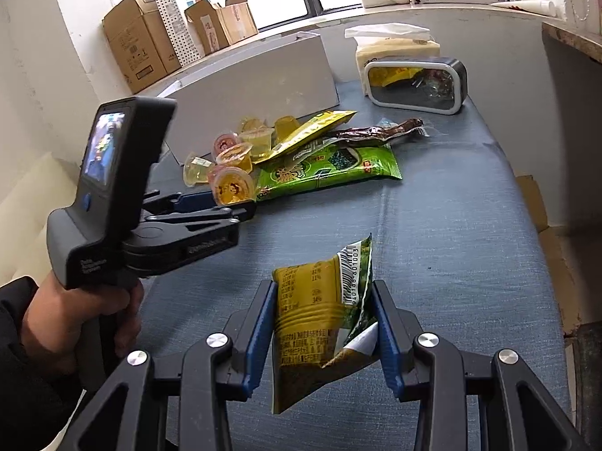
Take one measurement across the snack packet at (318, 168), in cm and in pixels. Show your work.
Physical size ≈ 13.6 cm
Edge pixels: (258, 178), (395, 157)
Apparent size = √((395 - 258)² + (178 - 157)²) = 139 px
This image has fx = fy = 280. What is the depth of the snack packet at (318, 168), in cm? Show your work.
Depth = focal length · physical size / apparent size = 280 · 13.6 / 139 = 27.4 cm
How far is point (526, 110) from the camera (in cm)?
49.3
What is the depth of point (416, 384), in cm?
6.1
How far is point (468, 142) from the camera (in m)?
0.257
